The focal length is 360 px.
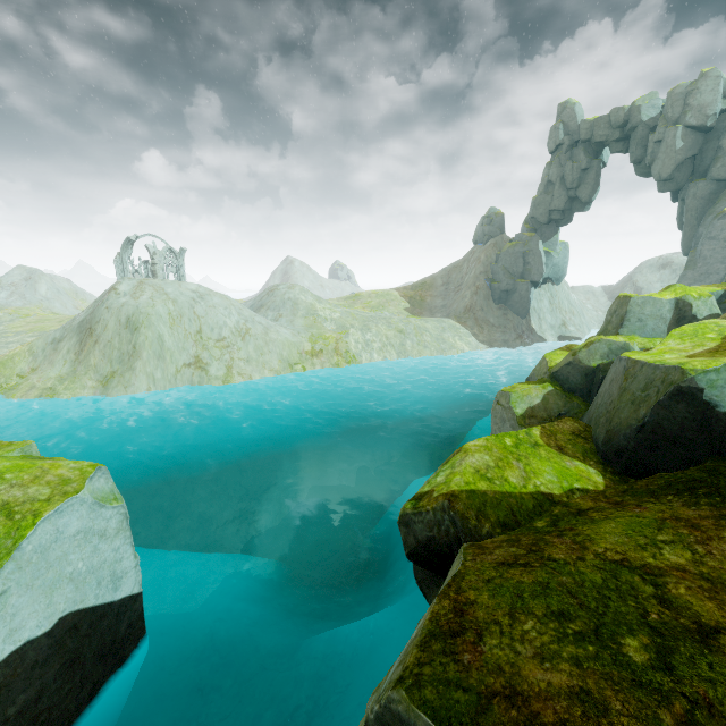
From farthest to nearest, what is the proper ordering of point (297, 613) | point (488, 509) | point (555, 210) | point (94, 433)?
point (555, 210) > point (94, 433) > point (297, 613) > point (488, 509)

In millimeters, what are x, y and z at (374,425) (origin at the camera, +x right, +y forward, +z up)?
(1087, 33125, -5745)

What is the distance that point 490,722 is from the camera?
3020mm

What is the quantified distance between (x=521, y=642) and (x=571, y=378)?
1222 centimetres

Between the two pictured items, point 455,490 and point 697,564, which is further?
point 455,490

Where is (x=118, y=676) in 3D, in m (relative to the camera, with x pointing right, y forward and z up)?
(-5.40, 8.02, -6.93)

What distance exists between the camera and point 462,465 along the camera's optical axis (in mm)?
7754

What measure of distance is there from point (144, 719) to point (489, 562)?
10.2m

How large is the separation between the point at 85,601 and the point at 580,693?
8376 mm

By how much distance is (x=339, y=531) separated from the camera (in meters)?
22.4

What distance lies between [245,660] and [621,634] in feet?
35.4

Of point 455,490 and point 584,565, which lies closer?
point 584,565

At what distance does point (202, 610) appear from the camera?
12008 millimetres

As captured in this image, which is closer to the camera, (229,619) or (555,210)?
(229,619)

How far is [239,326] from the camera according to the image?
111 feet

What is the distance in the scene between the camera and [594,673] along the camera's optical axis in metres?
3.14

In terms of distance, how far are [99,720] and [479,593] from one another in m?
9.23

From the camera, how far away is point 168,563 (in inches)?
554

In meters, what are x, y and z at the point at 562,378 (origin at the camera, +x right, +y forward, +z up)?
(7.73, 14.09, -0.59)

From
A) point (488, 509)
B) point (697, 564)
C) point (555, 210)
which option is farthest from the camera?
point (555, 210)

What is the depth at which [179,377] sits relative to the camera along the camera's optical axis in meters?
30.1

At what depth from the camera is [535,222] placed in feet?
170

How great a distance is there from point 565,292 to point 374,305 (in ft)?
101
